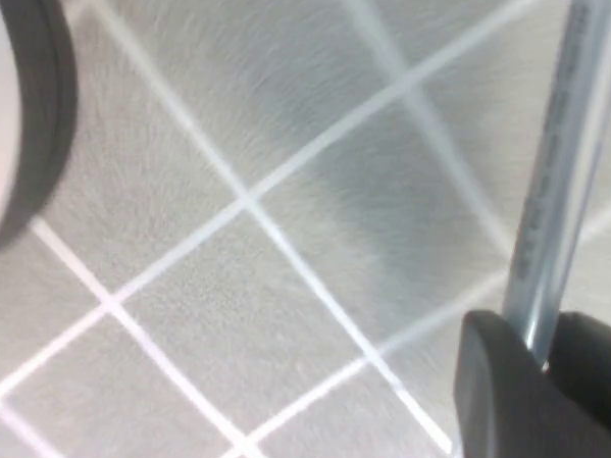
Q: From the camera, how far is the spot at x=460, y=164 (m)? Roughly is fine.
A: roughly 0.14 metres
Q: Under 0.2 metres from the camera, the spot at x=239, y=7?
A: yes
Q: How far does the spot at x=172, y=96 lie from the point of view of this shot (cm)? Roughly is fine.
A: roughly 14 centimetres
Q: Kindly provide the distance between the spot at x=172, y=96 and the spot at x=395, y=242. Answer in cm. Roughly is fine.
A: roughly 6 centimetres
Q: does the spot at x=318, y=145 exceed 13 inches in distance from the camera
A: no
